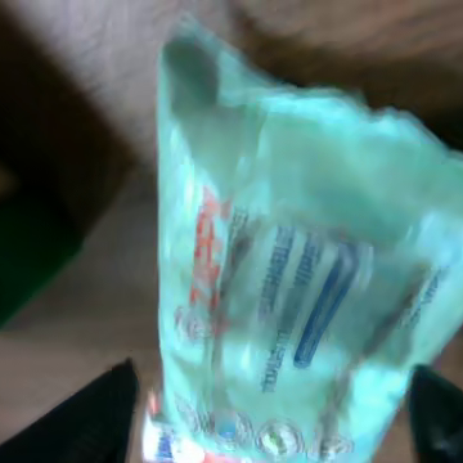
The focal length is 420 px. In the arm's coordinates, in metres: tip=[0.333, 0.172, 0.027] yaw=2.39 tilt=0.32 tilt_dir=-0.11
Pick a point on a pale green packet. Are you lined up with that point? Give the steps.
Pale green packet: pixel (344, 230)
Going straight down, the gripper lands at: (286, 336)
Offset right in the image ≈ 0.010 m
Offset up in the image ≈ 0.034 m
Image right, in the arm's axes = (cos(yaw), sin(yaw)) = (cos(2.39), sin(2.39)) = (-0.731, 0.683)
Image up, in the arm's axes = (-sin(yaw), cos(yaw)) = (-0.683, -0.731)
Move = offset right * image right + offset up * image up = 0.010 * (-0.731, 0.683) + 0.034 * (-0.683, -0.731) = (-0.031, -0.018) m
Goal = tip + move = (0.333, 0.172) + (-0.031, -0.018) = (0.302, 0.154) m
Distance to move = sqrt((-0.031)^2 + (-0.018)^2) = 0.036 m
Lined up (within 0.02 m)? 0.036 >= 0.02, so no
